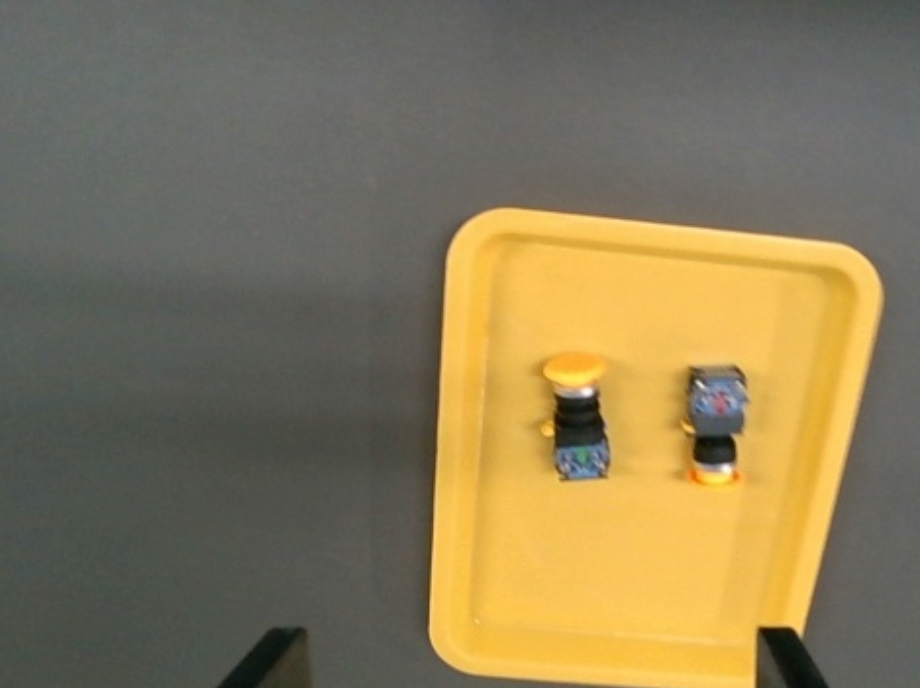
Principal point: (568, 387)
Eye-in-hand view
Q1. Roughly where is the yellow button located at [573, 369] relative to the camera, in centimetres? Use x right, y down, z forward for the axes and give x, y, z.
A1. (0.3, -1.1, 47.6)

